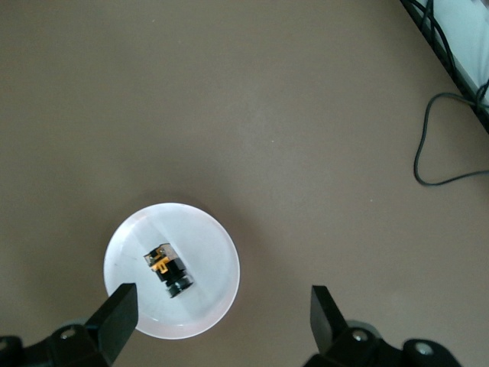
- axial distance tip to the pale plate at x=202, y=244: 24 centimeters
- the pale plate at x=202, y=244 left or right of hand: left
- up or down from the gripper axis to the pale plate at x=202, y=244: down
